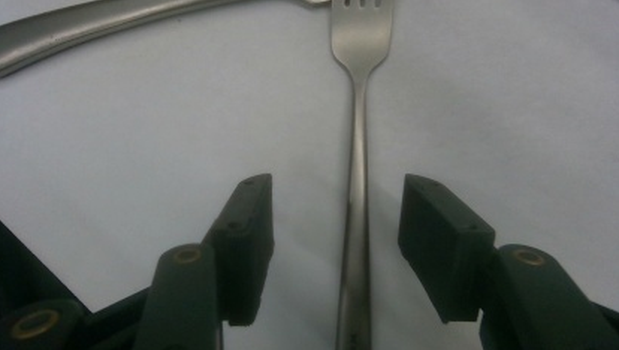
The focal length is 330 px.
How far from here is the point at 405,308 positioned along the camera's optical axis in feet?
0.381

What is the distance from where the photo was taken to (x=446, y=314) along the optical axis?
0.073 meters

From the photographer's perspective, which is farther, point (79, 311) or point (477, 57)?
point (477, 57)

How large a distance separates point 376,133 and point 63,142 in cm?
12.5

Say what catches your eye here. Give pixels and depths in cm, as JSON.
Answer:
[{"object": "fork", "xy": [353, 147], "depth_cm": 12.4}, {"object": "knife", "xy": [87, 27], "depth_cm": 13.1}]

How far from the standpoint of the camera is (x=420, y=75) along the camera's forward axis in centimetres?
12.7

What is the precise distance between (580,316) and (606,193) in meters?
0.094

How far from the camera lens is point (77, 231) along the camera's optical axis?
4.93 inches

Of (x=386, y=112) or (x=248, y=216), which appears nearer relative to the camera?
(x=248, y=216)

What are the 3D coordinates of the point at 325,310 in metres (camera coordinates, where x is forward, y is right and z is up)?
(0.118, 0.006, -0.049)

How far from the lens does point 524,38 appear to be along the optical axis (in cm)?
12.7

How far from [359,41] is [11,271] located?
0.162 m

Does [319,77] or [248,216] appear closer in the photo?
[248,216]

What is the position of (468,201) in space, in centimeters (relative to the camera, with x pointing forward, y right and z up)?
(12.0, 5.9, -1.0)

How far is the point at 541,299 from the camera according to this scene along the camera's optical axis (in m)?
0.054

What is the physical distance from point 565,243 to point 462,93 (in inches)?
2.58

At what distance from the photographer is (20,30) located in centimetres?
13.2

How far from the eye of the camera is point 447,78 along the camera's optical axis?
0.413 ft
